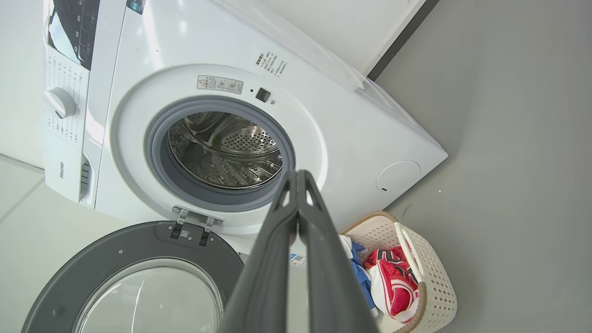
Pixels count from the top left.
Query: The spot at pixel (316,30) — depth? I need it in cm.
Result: Approximately 87.9 cm.
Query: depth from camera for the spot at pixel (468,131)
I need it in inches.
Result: Approximately 21.9 in.
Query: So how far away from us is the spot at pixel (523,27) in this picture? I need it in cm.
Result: Approximately 52.2 cm.
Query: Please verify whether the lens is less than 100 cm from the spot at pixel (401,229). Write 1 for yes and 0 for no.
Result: 1
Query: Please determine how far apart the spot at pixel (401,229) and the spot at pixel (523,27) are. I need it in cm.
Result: Approximately 58.9 cm.
